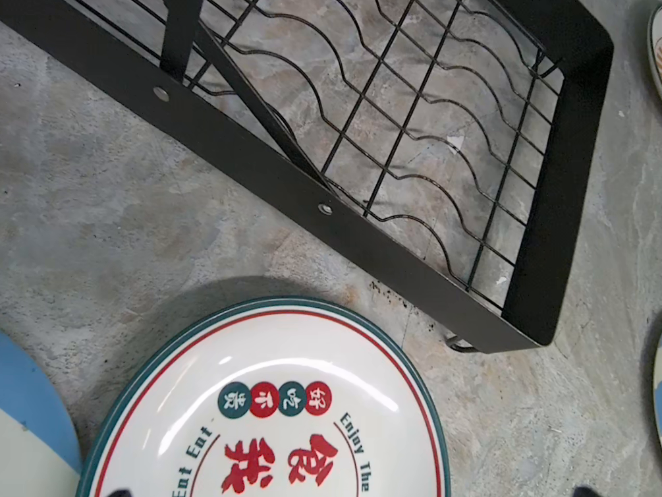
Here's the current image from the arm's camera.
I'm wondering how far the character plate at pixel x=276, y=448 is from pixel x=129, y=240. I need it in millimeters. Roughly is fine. 136 mm.
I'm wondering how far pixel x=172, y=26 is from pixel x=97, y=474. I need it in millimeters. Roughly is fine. 185 mm.
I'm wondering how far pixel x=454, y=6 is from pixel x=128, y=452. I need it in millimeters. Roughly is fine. 380 mm.
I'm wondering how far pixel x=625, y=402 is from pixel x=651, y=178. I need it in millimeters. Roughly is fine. 237 mm.
